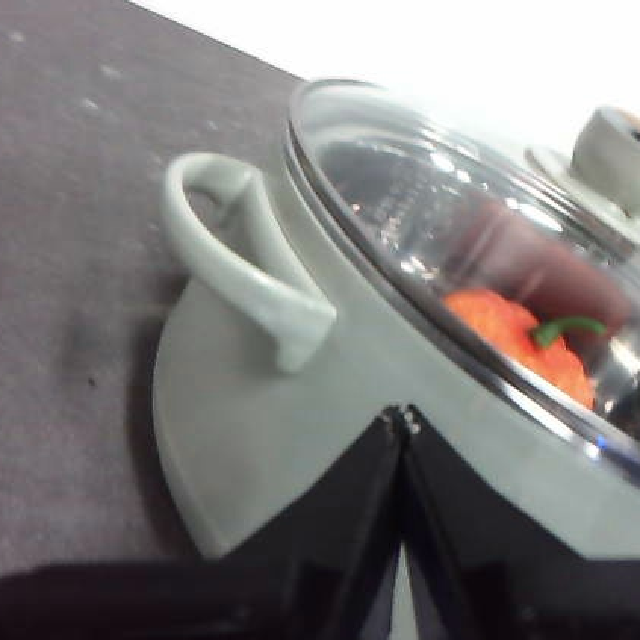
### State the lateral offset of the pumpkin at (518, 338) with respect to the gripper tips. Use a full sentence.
Lining my fingers up with the pumpkin at (518, 338) takes a sideways move of 5.0 cm to the right.

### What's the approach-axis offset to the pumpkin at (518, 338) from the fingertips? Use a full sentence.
Depth-wise, along the approach, the pumpkin at (518, 338) lies in front of the fingers by 14.8 cm.

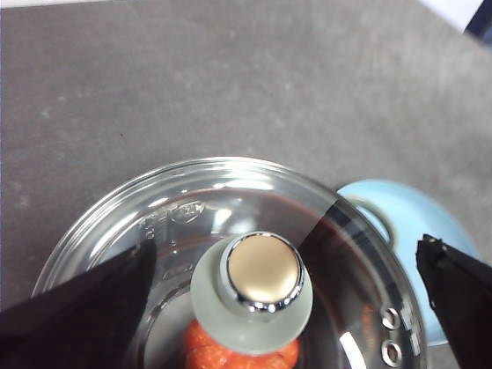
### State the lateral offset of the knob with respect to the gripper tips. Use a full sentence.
Lining my fingers up with the knob takes a sideways move of 1.4 cm to the left.

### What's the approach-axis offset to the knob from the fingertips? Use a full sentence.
Depth-wise, along the approach, the knob lies in front of the fingers by 6.7 cm.

